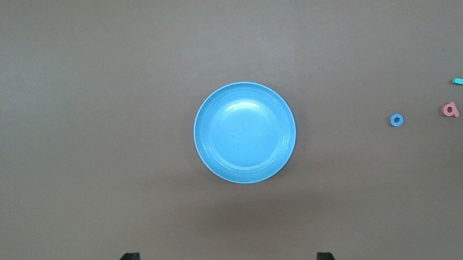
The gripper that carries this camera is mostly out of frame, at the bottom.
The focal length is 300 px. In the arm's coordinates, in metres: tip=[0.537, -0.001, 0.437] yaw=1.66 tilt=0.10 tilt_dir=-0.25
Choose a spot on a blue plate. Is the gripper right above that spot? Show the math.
Blue plate: at (244, 125)
Going straight down, the gripper lands at: (250, 137)
Gap right in the picture ≈ -0.011 m
Gap up in the picture ≈ 0.024 m
Picture right, in the arm's axes = (cos(yaw), sin(yaw)) = (cos(1.66), sin(1.66)) = (-0.089, 0.996)
Picture up, in the arm's axes = (-sin(yaw), cos(yaw)) = (-0.996, -0.089)
Move = gap right · picture right + gap up · picture up = -0.011 · (-0.089, 0.996) + 0.024 · (-0.996, -0.089) = (-0.023, -0.013) m
New position = tip + move = (0.537, -0.001) + (-0.023, -0.013) = (0.514, -0.014) m
Length of the move = √((-0.023)² + (-0.013)²) = 0.026 m
Lined up (within 0.02 m)? 0.026 ≥ 0.02, so no
